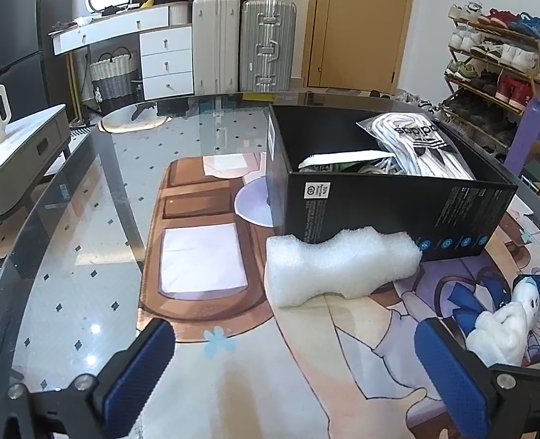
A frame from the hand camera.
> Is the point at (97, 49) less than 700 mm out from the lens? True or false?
false
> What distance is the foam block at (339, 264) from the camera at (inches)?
Looks like 5.8 in.
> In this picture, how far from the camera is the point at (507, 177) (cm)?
The point at (507, 177) sits about 16.5 cm away.
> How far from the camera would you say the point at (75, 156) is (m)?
0.337 m, roughly.
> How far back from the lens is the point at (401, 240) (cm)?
Somewhere near 16.2 cm.
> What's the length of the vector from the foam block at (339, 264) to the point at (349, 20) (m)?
About 2.540 m.
